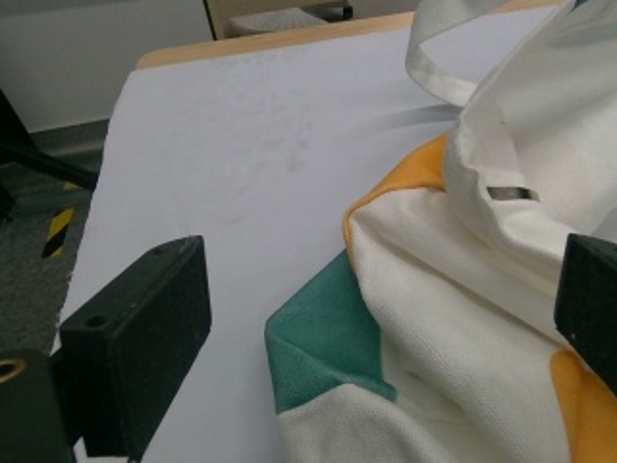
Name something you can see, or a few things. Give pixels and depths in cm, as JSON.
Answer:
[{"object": "smooth matt pale table sheet", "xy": [238, 153], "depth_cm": 27.3}]

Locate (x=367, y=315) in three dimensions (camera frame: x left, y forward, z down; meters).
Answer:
(-0.023, 0.163, 0.033)

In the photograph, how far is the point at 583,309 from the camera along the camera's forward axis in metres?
0.084

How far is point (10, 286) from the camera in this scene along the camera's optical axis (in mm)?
1062

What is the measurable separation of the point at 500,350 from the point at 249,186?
167 millimetres

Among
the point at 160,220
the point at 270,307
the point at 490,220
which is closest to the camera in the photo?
the point at 490,220

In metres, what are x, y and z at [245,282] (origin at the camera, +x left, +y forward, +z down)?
(0.029, 0.199, 0.024)

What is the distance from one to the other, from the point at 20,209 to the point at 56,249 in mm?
245

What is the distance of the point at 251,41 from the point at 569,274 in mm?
436

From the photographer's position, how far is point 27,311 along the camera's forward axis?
39.43 inches

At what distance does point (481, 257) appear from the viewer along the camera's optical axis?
143 mm

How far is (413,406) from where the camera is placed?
0.452 feet

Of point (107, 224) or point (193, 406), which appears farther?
point (107, 224)

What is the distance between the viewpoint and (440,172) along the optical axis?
17.3 cm

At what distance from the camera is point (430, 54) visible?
0.345m

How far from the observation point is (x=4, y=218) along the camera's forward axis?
123.3 cm

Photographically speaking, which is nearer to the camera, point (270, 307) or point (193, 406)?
point (193, 406)

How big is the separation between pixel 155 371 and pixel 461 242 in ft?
0.367
